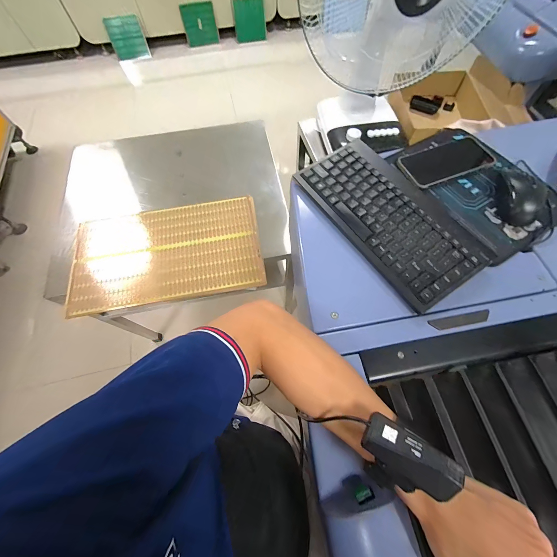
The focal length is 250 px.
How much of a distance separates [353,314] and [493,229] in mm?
271

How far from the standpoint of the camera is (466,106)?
0.91m

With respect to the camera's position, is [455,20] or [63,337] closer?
[455,20]

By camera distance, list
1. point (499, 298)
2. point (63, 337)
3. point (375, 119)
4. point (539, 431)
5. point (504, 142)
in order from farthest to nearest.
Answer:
point (63, 337), point (375, 119), point (504, 142), point (499, 298), point (539, 431)

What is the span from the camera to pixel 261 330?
0.869ft

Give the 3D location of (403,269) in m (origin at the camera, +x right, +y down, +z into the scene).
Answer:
(0.174, -0.013, 0.345)

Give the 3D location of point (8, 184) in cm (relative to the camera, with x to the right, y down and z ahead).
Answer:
(-183.2, -63.6, 167.8)

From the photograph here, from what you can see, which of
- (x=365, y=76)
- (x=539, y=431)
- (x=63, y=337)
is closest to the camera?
(x=539, y=431)

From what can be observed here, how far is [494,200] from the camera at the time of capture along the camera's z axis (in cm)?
41.3

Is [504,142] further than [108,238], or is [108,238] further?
[108,238]

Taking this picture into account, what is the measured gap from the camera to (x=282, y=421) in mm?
499

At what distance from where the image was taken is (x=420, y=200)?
1.275ft

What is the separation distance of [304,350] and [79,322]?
2020 millimetres

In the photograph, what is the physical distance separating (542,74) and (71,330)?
2.83m

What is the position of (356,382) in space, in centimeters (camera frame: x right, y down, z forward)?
(8.1, 10.9, 25.9)

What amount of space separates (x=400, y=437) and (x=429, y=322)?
0.18m

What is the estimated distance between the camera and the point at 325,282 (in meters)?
0.36

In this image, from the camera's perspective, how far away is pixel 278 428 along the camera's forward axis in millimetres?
486

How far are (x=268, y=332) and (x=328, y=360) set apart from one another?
0.238 ft

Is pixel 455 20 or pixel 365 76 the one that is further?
pixel 365 76

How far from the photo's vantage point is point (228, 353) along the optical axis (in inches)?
8.99

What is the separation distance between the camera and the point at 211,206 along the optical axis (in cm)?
77.0

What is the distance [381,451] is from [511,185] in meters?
0.45
